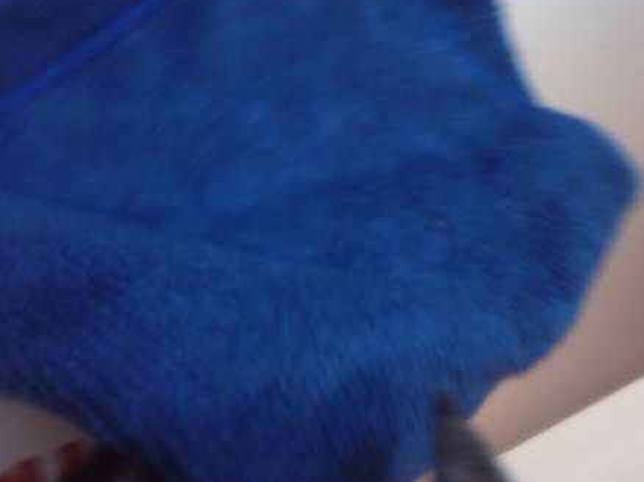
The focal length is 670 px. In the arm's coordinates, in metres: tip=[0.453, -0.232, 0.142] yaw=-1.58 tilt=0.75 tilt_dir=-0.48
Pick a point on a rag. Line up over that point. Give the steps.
Rag: at (252, 177)
Spot straight below the gripper: (231, 363)
Gap right in the image ~ 0.007 m
Gap up in the image ~ 0.040 m
Image right, in the arm's axes = (cos(yaw), sin(yaw)) = (cos(-1.58), sin(-1.58)) = (-0.009, -1.000)
Image up, in the arm's axes = (-sin(yaw), cos(yaw)) = (1.000, -0.009)
Move = gap right * image right + gap up * image up = 0.007 * (-0.009, -1.000) + 0.040 * (1.000, -0.009) = (0.040, -0.007) m
New position = tip + move = (0.453, -0.232) + (0.040, -0.007) = (0.493, -0.239) m
Length of the move = sqrt(0.040**2 + (-0.007)**2) = 0.041 m
Already lined up (within 0.02 m)? 0.041 >= 0.02, so no
